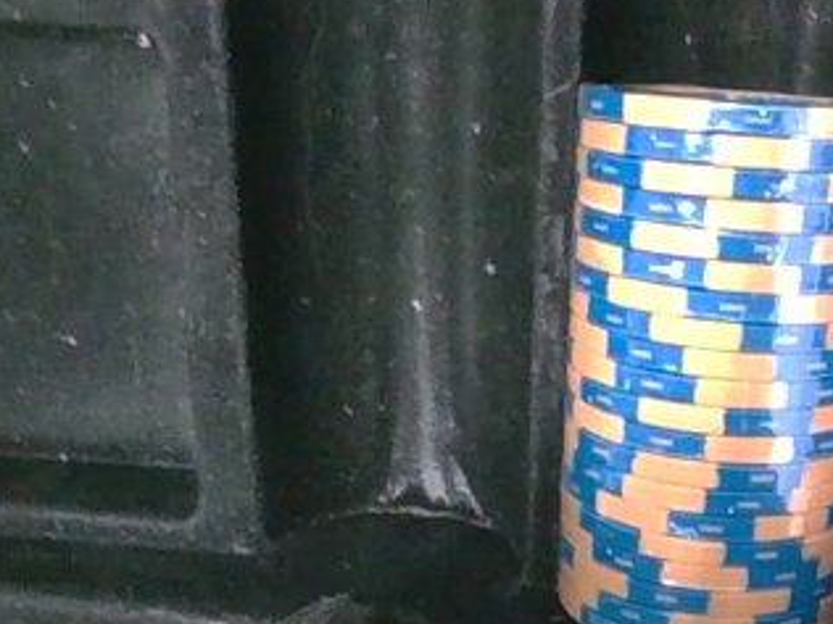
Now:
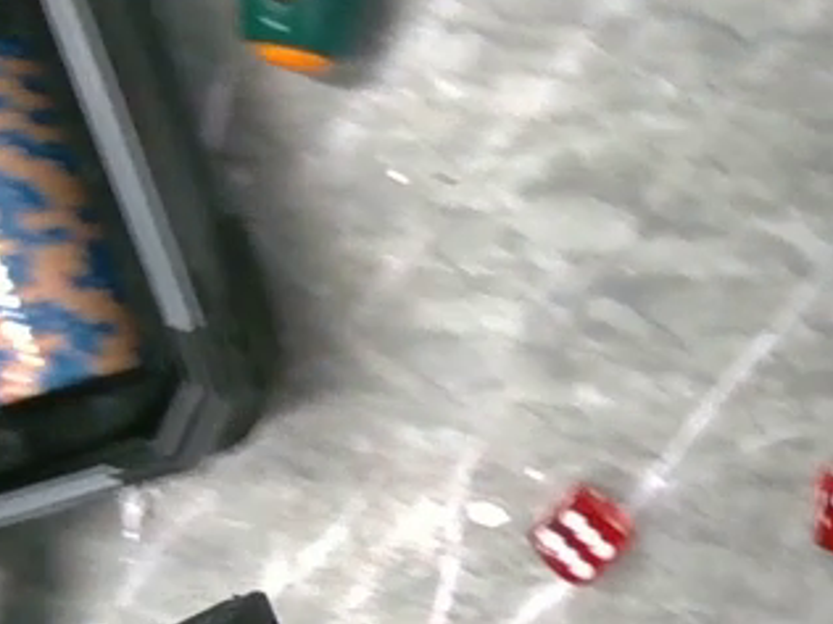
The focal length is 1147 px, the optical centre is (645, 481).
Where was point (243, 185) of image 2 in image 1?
out of view
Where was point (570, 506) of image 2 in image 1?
out of view
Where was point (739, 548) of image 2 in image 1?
out of view
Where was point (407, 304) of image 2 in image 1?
out of view
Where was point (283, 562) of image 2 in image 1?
out of view
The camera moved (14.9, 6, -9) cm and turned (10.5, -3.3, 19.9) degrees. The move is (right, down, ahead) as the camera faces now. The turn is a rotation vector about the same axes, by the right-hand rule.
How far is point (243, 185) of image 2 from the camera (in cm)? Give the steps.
Match in image 1: out of view, so can't triangulate
Estimated depth: about 26.3 cm
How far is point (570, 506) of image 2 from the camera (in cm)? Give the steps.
Match in image 1: out of view, so can't triangulate
Estimated depth: about 26.4 cm
